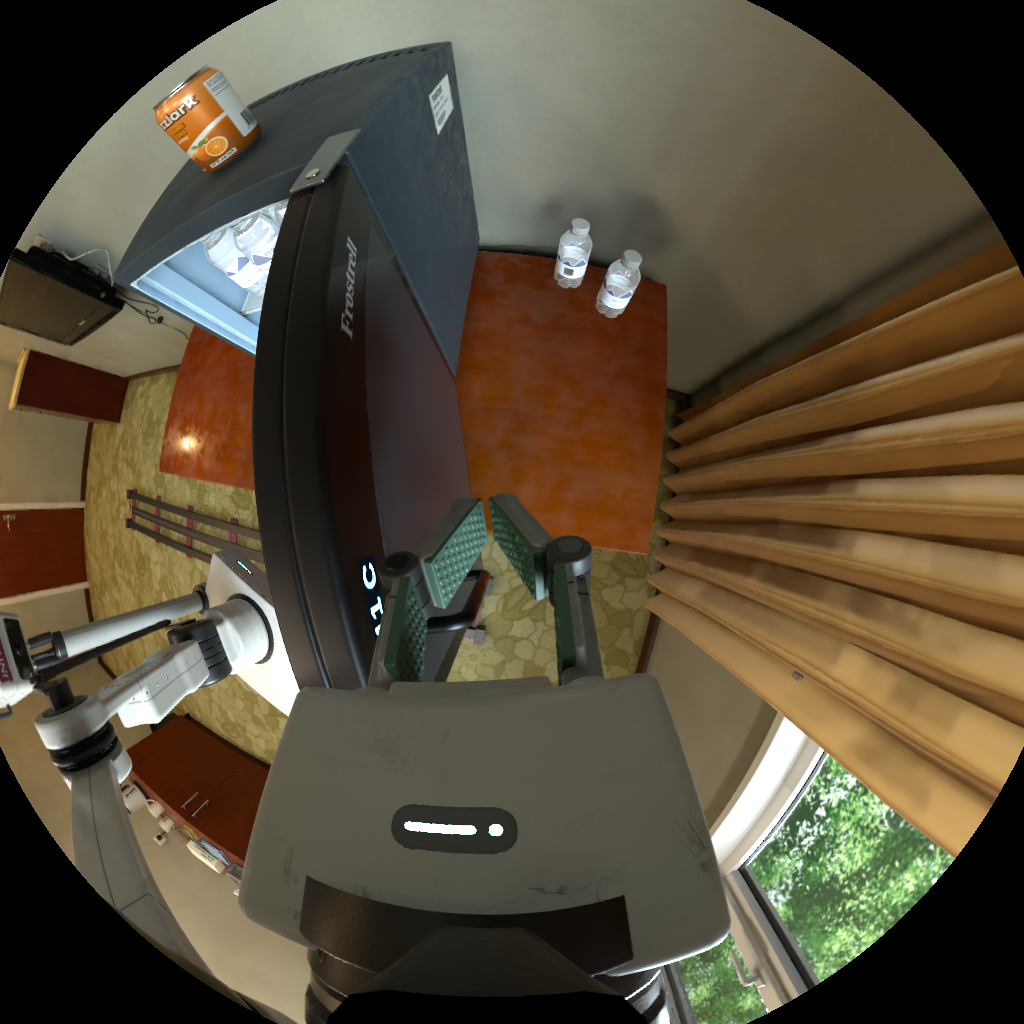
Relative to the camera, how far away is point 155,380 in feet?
4.46

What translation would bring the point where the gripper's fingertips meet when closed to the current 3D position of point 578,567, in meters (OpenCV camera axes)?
(0.033, 0.012, -0.047)

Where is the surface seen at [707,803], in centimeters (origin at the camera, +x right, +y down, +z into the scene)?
(56.0, 83.5, 59.8)

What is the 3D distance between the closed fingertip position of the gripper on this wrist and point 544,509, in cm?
43.9

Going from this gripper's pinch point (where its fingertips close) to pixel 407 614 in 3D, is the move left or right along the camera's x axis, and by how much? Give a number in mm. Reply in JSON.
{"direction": "left", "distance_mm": 21}

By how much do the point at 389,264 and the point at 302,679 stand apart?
27.8cm

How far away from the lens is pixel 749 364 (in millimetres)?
834

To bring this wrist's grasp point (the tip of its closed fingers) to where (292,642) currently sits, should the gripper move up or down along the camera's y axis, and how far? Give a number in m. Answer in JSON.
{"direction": "down", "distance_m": 0.048}

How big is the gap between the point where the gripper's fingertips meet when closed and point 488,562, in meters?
1.22

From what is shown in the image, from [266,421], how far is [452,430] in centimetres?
33.1

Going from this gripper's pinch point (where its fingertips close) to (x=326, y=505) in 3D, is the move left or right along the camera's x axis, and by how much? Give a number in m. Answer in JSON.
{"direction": "left", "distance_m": 0.059}

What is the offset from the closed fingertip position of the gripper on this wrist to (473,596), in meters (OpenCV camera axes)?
(-0.015, 0.051, 0.067)

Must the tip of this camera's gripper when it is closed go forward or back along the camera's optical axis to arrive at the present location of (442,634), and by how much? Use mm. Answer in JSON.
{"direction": "forward", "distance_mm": 79}

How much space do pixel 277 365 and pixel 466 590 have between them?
0.30m

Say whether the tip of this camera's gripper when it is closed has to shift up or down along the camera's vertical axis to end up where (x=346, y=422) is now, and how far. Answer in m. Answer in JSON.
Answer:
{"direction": "up", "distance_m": 0.047}

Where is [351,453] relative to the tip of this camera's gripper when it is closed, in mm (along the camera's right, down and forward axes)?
(-60, -33, -20)

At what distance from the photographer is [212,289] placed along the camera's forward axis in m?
0.27

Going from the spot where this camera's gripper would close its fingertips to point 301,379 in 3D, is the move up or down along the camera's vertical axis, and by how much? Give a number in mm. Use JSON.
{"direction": "up", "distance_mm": 61}

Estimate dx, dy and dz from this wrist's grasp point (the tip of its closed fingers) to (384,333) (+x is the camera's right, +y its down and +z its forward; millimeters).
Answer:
(-73, -124, 33)

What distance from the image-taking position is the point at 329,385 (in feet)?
0.39
